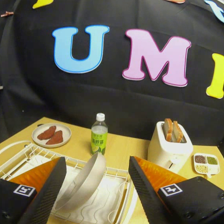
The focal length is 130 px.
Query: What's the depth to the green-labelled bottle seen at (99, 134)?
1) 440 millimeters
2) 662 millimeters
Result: 1) 440 millimeters
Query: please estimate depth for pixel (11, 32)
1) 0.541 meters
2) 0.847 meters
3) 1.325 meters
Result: 1) 0.541 meters
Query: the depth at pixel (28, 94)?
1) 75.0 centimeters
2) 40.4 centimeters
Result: 1) 75.0 centimeters
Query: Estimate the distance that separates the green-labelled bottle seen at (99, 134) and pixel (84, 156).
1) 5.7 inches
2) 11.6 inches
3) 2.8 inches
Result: 1) 5.7 inches
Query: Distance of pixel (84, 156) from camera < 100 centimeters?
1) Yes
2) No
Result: 1) Yes
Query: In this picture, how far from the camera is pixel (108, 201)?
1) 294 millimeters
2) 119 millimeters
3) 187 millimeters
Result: 1) 294 millimeters
